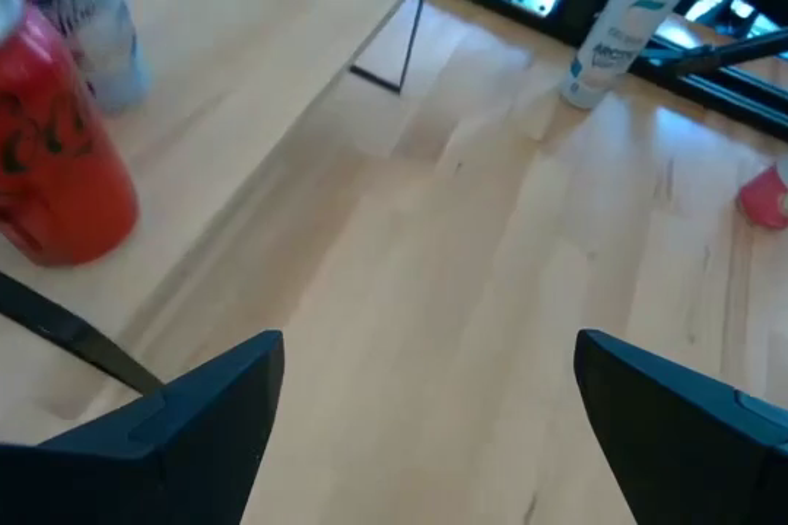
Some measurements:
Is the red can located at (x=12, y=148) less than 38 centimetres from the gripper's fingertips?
yep

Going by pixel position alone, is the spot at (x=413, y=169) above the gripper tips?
yep

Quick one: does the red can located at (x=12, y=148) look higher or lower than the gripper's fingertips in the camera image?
higher

